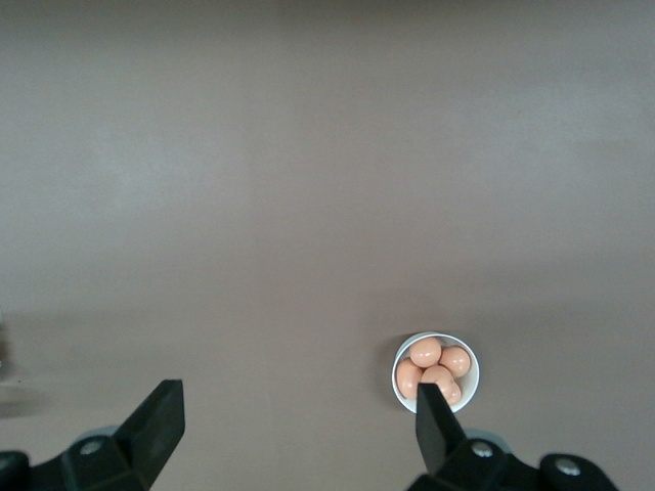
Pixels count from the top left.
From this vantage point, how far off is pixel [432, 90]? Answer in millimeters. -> Approximately 528 millimeters
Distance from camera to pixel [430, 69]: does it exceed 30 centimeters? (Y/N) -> Y
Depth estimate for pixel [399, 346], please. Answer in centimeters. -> Approximately 56.9 centimeters
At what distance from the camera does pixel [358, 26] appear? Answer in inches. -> Approximately 20.4 inches
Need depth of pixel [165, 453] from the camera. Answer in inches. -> Approximately 5.2 inches
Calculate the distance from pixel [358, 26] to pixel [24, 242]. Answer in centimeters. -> Approximately 55.1 centimeters
